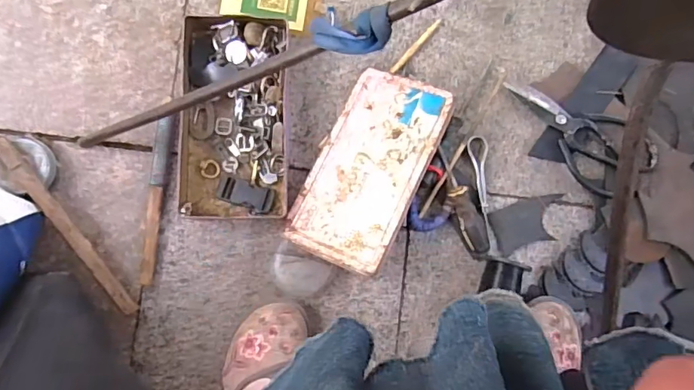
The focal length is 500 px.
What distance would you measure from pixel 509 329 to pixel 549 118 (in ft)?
1.185

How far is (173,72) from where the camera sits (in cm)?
57.2

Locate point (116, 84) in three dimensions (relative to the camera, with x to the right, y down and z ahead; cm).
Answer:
(-26.0, -12.5, 56.7)

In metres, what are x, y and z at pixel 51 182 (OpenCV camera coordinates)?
(-0.315, -0.014, 0.536)

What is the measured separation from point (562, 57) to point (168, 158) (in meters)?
0.485

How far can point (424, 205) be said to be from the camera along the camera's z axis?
590 mm

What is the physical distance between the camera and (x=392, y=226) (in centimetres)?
52.8

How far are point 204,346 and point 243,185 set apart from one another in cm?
18.3

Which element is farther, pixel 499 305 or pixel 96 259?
pixel 96 259

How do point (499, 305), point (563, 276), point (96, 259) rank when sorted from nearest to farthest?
1. point (499, 305)
2. point (96, 259)
3. point (563, 276)

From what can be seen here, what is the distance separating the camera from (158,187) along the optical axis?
0.554m

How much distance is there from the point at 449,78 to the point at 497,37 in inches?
3.15

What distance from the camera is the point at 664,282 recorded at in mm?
590

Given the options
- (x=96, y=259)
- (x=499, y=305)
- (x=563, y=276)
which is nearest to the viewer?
(x=499, y=305)

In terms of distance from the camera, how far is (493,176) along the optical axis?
23.93 inches

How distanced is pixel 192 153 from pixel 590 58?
493 mm

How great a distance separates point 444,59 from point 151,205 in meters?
0.381

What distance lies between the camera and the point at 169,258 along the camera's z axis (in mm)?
560

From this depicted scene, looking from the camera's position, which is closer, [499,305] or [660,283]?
[499,305]

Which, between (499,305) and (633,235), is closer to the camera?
(499,305)

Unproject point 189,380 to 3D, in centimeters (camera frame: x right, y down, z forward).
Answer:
(-17.2, 20.3, 55.2)

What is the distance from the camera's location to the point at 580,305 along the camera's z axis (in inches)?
23.04

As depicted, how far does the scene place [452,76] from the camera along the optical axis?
60.7 centimetres
